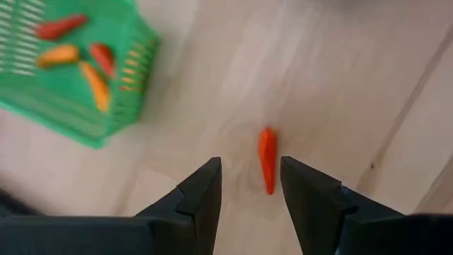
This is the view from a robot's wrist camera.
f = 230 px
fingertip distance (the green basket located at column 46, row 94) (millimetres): 227
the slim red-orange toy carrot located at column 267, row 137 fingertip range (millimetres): 86
